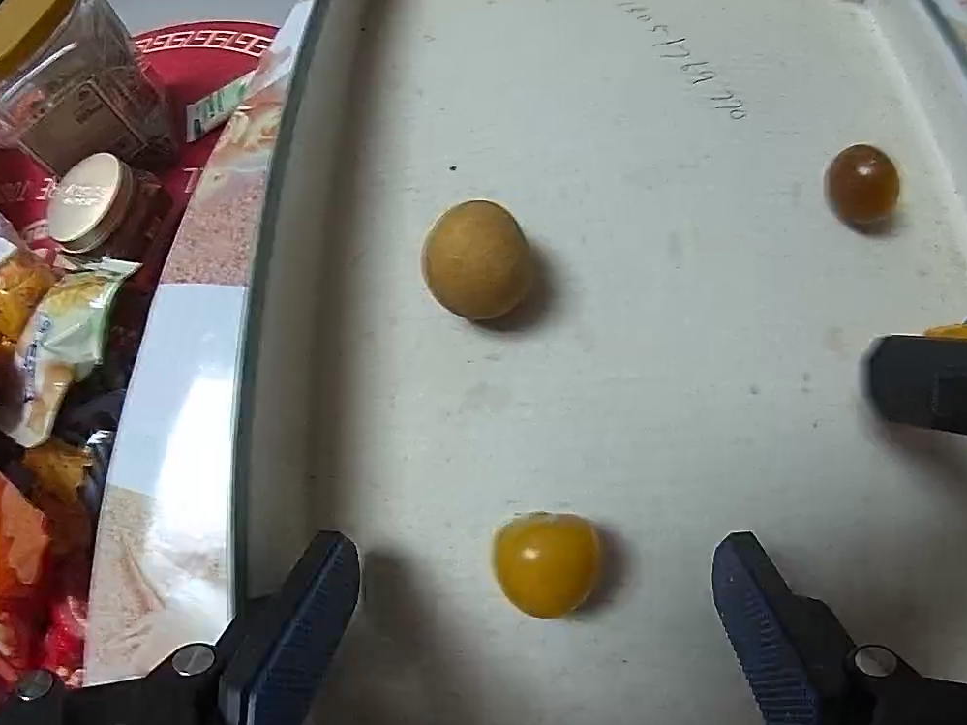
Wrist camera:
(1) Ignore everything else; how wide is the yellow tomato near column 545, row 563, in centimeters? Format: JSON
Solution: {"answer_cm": 2.2}
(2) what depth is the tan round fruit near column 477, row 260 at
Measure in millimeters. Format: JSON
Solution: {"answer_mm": 124}
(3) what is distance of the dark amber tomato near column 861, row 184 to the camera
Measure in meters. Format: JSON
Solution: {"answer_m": 0.137}
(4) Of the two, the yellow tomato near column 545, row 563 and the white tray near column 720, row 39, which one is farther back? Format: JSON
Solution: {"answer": "white tray"}
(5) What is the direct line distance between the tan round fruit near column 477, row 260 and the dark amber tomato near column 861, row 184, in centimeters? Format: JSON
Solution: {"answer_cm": 10.4}
